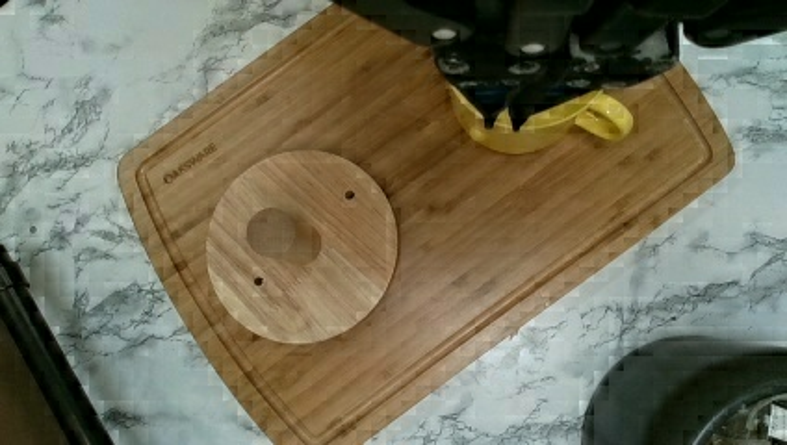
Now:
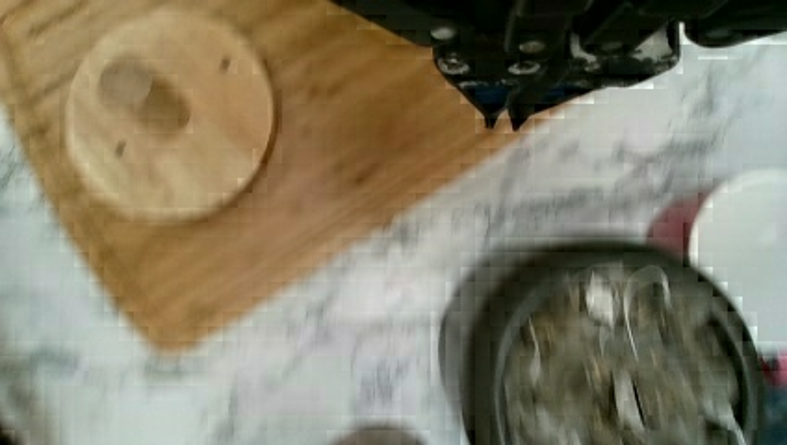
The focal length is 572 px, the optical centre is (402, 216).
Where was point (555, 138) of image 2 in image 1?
[681, 231]
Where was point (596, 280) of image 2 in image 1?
[772, 412]
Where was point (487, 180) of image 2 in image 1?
[613, 281]
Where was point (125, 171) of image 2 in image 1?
[266, 304]
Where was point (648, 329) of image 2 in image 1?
out of view
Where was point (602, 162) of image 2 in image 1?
[735, 252]
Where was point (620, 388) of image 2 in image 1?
out of view
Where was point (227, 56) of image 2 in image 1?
[350, 186]
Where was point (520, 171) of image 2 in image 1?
[648, 268]
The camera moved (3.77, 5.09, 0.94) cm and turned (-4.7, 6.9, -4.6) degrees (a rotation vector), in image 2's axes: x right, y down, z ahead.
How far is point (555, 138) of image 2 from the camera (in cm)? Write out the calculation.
Match in image 1: (681, 231)
Lens distortion: small
With the camera's turn undone = (681, 231) rotated by (4.7, -6.9, 4.6) degrees = (600, 203)
Shift in y = 203 - 138 = 65 px
Pixels from centre = 203 - 216 = -13 px
Depth = (focal length × move down - pixels from centre × move ahead) / shift = (572 × 5.09 - (-13) × 0.94) / 65 = (2911.48 - (-12.22)) / 65 = 2923.7 / 65 = 45.0 cm
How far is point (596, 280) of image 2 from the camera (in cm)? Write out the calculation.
Match in image 1: (772, 412)
Lens distortion: small
With the camera's turn undone = (772, 412) rotated by (4.7, -6.9, 4.6) degrees = (660, 374)
Shift in y = 374 - 280 = 94 px
Pixels from centre = 374 - 216 = 158 px
Depth = (focal length × move down - pixels from centre × move ahead) / shift = (572 × 5.09 - 158 × 0.94) / 94 = (2911.48 - 148.52) / 94 = 2762.96 / 94 = 29.4 cm
